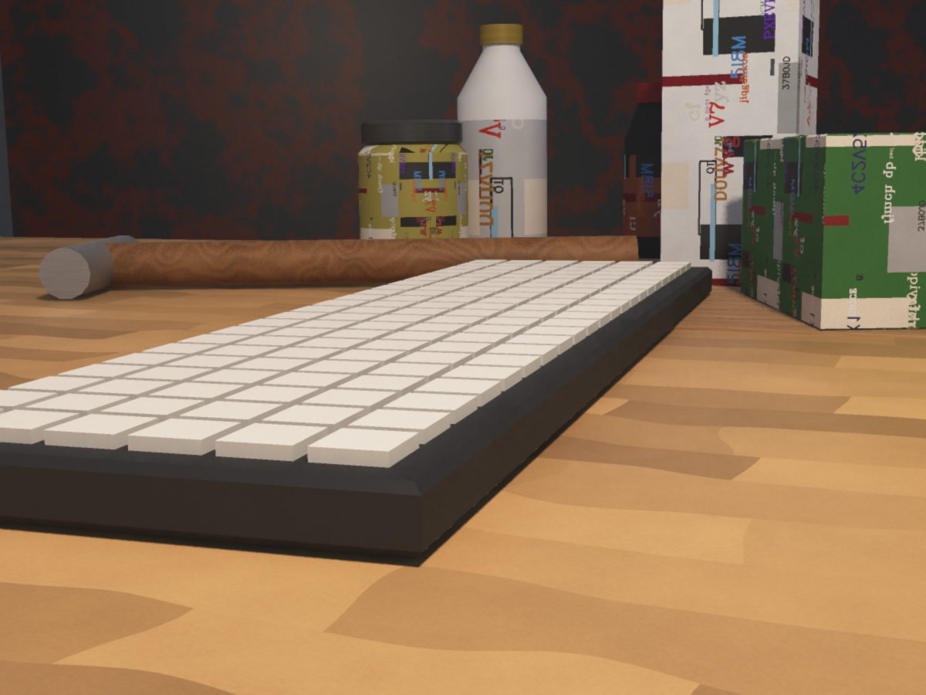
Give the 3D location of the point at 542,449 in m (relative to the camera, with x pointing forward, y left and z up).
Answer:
(0.299, -0.019, -0.025)

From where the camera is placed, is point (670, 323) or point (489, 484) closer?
point (489, 484)

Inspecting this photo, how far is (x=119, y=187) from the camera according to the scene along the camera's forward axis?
10.002 ft

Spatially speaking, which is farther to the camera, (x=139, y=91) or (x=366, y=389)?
(x=139, y=91)

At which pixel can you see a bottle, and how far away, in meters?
(505, 139), 0.835 meters

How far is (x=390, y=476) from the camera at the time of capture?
215 millimetres

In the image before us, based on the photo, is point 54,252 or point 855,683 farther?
point 54,252

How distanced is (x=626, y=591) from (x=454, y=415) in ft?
0.224

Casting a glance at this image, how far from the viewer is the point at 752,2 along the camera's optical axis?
63.1cm

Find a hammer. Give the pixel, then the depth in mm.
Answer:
[299, 260], 681 mm

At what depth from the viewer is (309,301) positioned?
625 mm

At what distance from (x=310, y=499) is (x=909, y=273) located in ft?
1.108

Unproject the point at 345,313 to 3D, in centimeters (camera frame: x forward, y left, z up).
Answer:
(42.7, 4.1, 1.2)

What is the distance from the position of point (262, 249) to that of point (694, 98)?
24.8cm

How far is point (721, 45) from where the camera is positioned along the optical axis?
25.20 inches

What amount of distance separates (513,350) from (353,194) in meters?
2.819

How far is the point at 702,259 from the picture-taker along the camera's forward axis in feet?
2.166

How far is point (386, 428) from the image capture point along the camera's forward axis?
0.241 metres

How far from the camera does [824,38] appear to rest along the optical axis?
3186 millimetres
